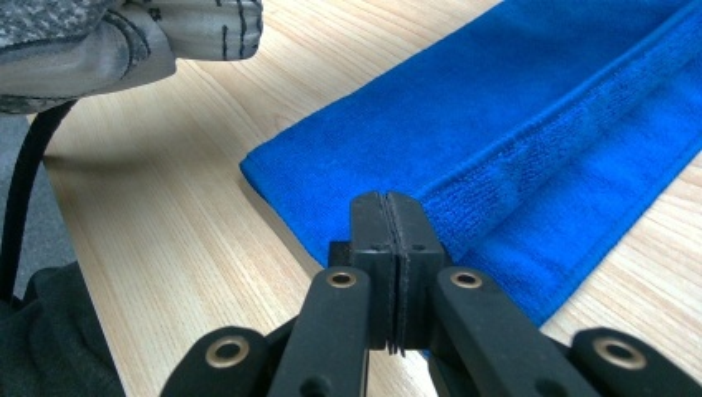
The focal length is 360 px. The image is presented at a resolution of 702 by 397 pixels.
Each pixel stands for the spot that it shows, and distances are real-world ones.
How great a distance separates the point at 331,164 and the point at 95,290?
128mm

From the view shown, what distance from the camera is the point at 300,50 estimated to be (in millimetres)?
265

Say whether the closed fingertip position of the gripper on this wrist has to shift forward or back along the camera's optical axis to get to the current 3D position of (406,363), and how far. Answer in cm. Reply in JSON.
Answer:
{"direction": "forward", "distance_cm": 2.4}

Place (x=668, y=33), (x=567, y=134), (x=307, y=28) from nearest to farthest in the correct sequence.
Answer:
(x=567, y=134) → (x=668, y=33) → (x=307, y=28)

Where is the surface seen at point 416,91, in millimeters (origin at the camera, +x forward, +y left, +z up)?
(214, -40, 64)

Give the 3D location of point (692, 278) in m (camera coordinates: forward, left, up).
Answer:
(0.141, -0.136, -0.031)

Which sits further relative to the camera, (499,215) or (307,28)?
(307,28)

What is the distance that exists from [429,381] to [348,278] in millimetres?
84

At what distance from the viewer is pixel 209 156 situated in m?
0.211

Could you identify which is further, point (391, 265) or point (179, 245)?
point (179, 245)

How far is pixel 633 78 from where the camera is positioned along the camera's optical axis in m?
0.179

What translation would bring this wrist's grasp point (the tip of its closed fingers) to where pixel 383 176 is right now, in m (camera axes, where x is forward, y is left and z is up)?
(0.068, -0.008, 0.020)

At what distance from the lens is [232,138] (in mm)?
217

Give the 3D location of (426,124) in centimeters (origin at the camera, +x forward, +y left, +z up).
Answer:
(19.8, -4.2, 4.1)

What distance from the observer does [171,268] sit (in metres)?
0.170

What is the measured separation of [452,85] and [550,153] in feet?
0.251

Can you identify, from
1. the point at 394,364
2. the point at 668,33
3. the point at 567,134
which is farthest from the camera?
the point at 668,33

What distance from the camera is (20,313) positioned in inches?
9.53

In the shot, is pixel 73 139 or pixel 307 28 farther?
pixel 307 28

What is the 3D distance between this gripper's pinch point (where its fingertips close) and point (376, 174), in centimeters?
7.2

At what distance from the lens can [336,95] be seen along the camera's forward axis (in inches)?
9.05

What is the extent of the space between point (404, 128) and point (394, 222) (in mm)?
115

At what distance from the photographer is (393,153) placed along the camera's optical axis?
7.40 inches

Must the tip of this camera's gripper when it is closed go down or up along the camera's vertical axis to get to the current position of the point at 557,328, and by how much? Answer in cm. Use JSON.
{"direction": "down", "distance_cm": 3.9}

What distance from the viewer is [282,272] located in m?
0.162

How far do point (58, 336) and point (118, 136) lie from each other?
13.1 cm

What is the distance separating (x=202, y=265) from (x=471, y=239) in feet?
0.396
